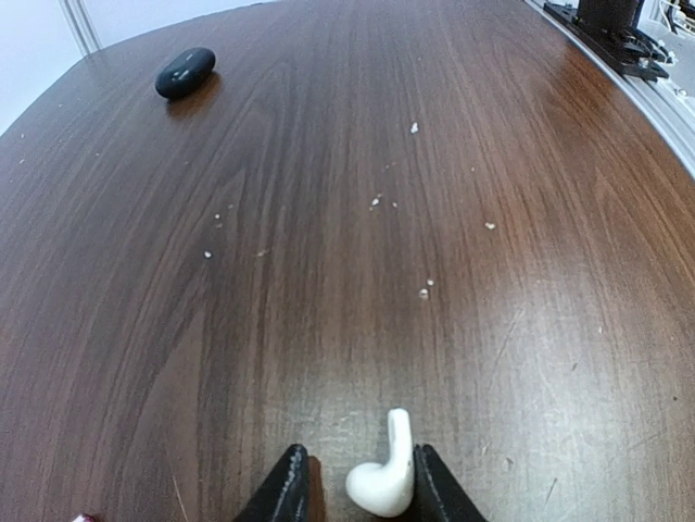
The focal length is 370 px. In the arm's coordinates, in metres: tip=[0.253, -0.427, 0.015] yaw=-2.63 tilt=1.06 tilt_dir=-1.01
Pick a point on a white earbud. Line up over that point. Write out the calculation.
White earbud: at (382, 479)
Spot straight below the gripper: (361, 462)
Error right in the picture: about 0.006 m
Error up in the picture: about -0.004 m
Picture right, in the arm's axes = (cos(yaw), sin(yaw)) = (cos(-2.63), sin(-2.63)) = (-0.872, -0.490)
Picture up, in the arm's axes = (-sin(yaw), cos(yaw)) = (0.490, -0.872)
Move = error right * picture right + error up * picture up = 0.006 * (-0.872, -0.490) + (-0.004) * (0.490, -0.872) = (-0.007, 0.001) m
Goal = tip + move = (0.253, -0.427) + (-0.007, 0.001) = (0.246, -0.426) m
Length of the move = sqrt((-0.007)^2 + 0.001^2) = 0.007 m
Lined up before the move (within 0.02 m)? 0.007 < 0.02, so yes
